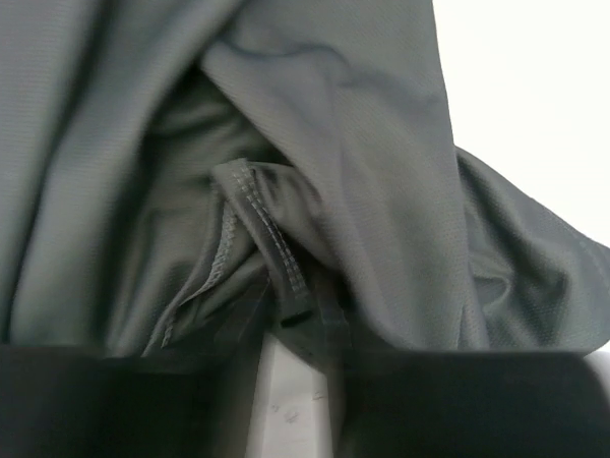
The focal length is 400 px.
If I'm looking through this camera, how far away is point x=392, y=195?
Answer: The camera's distance to point x=392, y=195 comes out to 13.7 cm.
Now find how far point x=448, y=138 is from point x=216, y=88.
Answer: The real-world distance between point x=216, y=88 and point x=448, y=138 is approximately 8.5 cm.
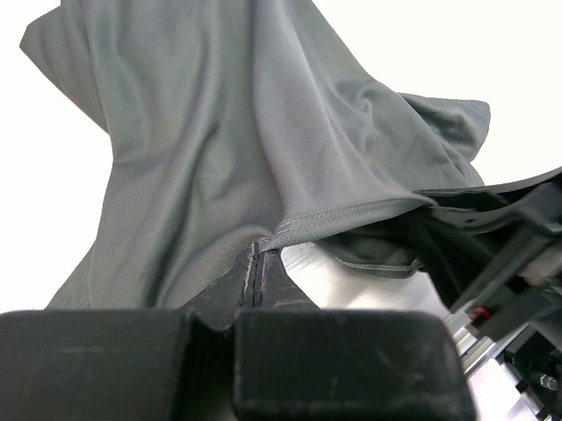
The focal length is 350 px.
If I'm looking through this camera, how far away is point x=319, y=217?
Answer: The camera's distance to point x=319, y=217 comes out to 18.0 cm.
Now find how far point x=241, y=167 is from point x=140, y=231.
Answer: The real-world distance between point x=140, y=231 and point x=241, y=167 is approximately 8.1 cm.
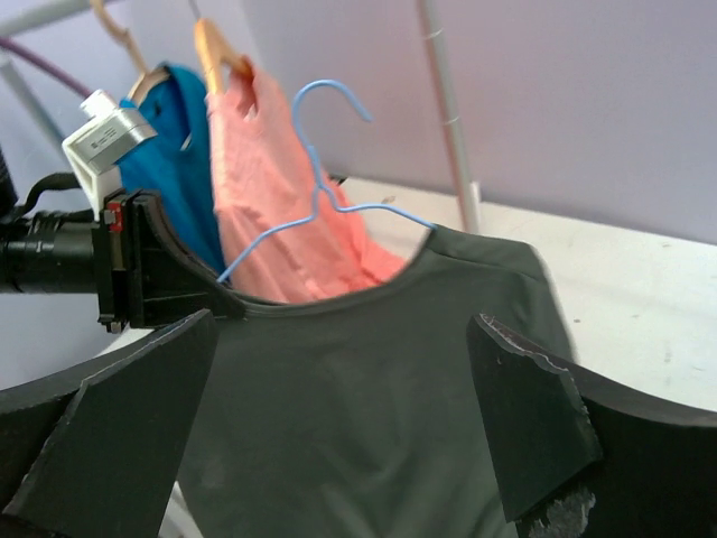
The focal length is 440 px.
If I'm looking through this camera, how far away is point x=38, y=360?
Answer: The camera's distance to point x=38, y=360 comes out to 76.8 cm.
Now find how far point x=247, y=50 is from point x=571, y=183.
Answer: The real-world distance between point x=571, y=183 and point x=247, y=50 is approximately 71.2 cm.
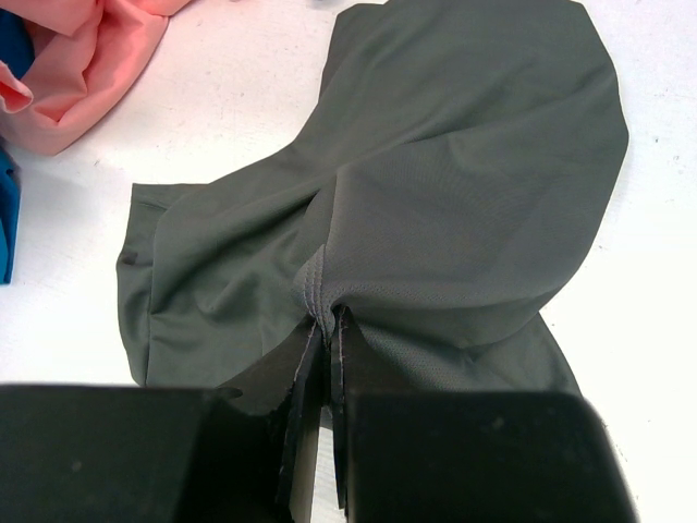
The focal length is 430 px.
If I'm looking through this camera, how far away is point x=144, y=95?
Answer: The camera's distance to point x=144, y=95 comes out to 36.8 cm.
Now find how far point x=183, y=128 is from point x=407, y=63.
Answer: The real-world distance between point x=407, y=63 and point x=183, y=128 is approximately 19.1 cm.
